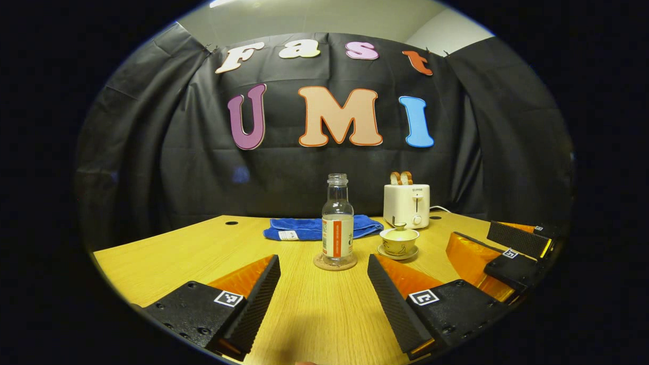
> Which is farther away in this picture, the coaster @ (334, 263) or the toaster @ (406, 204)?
The toaster
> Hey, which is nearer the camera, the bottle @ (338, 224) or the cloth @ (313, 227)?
The bottle
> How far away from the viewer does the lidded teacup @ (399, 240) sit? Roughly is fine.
0.28 m
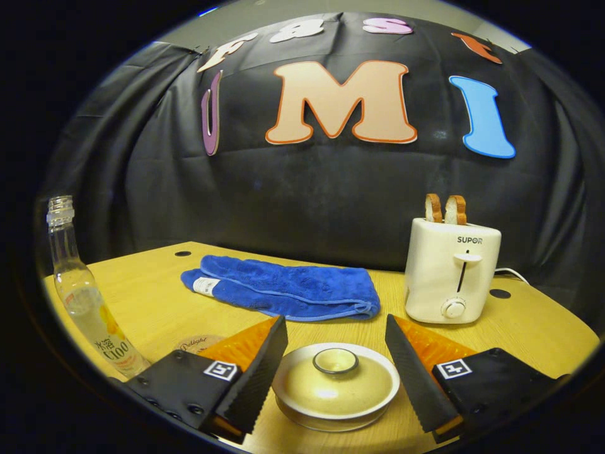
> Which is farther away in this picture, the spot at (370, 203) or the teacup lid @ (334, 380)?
The spot at (370, 203)
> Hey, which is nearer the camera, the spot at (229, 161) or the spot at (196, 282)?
The spot at (196, 282)
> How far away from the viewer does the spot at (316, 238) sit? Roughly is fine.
0.54 m
